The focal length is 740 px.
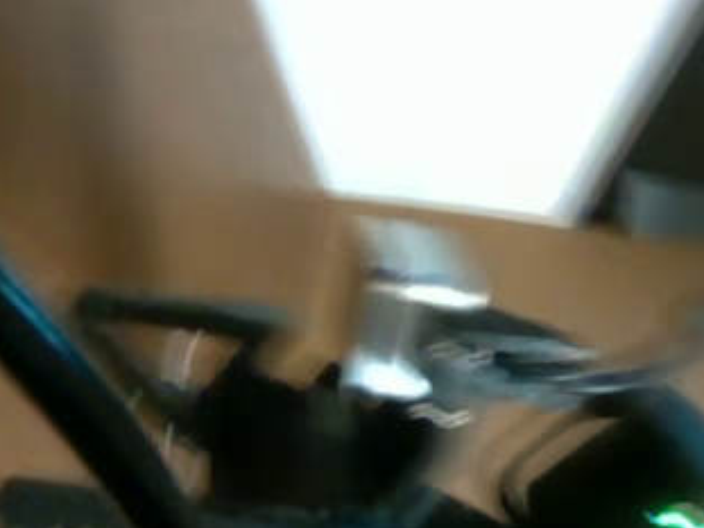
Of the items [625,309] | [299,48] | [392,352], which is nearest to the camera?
[392,352]

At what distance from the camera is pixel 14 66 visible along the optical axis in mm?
344

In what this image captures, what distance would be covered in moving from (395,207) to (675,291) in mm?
423

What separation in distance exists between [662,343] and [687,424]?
35.70 inches

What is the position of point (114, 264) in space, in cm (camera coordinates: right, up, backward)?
(-15.8, 0.0, -47.7)

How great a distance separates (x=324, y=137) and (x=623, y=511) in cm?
82.2

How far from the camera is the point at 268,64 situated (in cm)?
76.8

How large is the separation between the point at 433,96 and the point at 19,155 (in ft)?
1.91

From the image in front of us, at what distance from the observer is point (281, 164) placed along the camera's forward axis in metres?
0.88

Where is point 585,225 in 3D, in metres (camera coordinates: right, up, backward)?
(0.342, 0.055, -1.128)

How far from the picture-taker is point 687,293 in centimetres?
108.3

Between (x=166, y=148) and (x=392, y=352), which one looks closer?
(x=392, y=352)

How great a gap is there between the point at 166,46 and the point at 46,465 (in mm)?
292

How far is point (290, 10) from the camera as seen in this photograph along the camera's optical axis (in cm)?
73.3

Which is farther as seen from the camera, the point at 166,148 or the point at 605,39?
the point at 605,39

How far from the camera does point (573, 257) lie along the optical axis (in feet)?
3.66

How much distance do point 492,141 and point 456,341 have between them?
2.538 feet

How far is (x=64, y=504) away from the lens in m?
0.17

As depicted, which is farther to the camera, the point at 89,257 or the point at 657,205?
the point at 657,205

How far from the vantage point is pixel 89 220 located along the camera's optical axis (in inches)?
17.11

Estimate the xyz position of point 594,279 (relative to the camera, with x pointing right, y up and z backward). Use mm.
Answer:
(349, -25, -1103)

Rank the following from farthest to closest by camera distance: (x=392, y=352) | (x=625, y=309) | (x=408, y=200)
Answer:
(x=408, y=200) > (x=625, y=309) > (x=392, y=352)

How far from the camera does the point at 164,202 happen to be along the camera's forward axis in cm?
54.7
